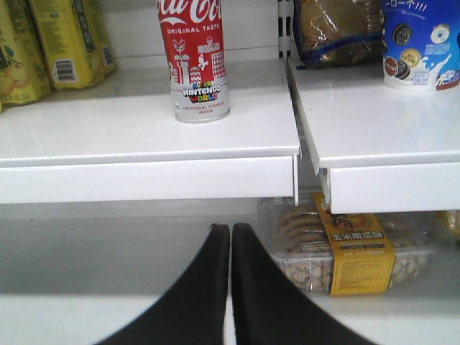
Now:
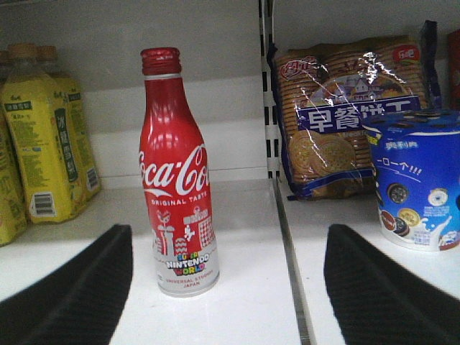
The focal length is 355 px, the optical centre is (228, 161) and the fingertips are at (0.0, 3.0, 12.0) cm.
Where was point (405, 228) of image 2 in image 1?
[405, 71]
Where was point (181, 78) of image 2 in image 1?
out of view
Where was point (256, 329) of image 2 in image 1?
[260, 135]
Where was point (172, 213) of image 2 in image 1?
[187, 41]
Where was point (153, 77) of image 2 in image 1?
out of view
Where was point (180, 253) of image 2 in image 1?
[194, 81]
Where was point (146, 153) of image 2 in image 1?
out of view
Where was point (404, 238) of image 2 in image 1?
[404, 81]
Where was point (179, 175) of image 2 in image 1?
[193, 2]
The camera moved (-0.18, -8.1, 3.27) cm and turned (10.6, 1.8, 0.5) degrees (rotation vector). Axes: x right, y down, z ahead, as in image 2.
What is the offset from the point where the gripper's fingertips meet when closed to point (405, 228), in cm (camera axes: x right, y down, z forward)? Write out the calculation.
In image 1: (405, 71)
Lens distortion: small
Corrected for the turn = (405, 71) rotated by (-10.6, -1.8, -0.5) degrees = (386, 138)
Disparity in y = 138 - 228 = -90 px
Pixels from centre = 138 - 161 = -23 px
Depth = (focal length * move down - pixels from centre * move ahead) / disparity = (355 * (-8.1) - (-23) * 3.27) / (-90) = (-2875.5 - (-75.21)) / (-90) = -2800.29 / (-90) = 31.1 cm
Right of the camera ≈ 15.3 cm
Down from the camera ≈ 5.8 cm
From the fingertips = (right, down, depth) - fingertips = (15.3, 5.8, 31.1) - (0.0, 3.0, 12.0) = (15.3, 2.8, 19.1) cm
Between the fingers? no
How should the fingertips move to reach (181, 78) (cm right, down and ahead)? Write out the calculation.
In image 1: out of view, so can't triangulate
Estimated depth ≈ 25.7 cm
Right of the camera = (x - centre x) * depth / focal length = (181 - 228) * 25.7 / 355 = -3.4 cm
Down from the camera = (y - centre y) * depth / focal length = (78 - 161) * 25.7 / 355 = -6.0 cm
From the fingertips = (right, down, depth) - fingertips = (-3.4, -6.0, 25.7) - (0.0, 3.0, 12.0) = (-3.4, -9.0, 13.7) cm
Between the fingers? no
